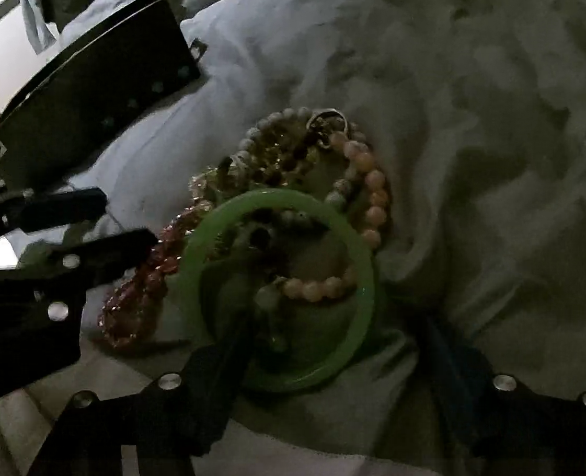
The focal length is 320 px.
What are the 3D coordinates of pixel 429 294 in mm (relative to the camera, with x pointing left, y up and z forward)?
(-44, -19, 98)

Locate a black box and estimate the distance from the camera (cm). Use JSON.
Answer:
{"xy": [93, 95], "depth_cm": 16.9}

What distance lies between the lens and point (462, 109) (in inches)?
5.25

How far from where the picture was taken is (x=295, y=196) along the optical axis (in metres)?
0.11

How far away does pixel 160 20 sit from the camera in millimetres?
158

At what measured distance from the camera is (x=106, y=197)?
15.2cm

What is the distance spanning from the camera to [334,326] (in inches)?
4.22

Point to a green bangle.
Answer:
(360, 268)

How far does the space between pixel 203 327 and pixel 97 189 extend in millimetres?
102

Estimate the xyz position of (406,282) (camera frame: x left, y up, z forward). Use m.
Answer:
(-0.037, -0.014, 0.099)

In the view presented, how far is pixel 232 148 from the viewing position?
152mm

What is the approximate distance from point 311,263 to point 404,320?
4.0 centimetres

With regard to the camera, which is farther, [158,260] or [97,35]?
[97,35]

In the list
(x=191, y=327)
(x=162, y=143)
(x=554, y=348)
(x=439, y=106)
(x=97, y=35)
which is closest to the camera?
(x=554, y=348)

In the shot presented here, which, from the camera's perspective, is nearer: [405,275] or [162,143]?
[405,275]

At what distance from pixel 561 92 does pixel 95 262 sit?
0.24 meters

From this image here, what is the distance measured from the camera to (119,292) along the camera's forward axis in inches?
5.17

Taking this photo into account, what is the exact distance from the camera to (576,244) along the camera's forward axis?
8.5 centimetres

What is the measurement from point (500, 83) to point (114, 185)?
0.711 ft
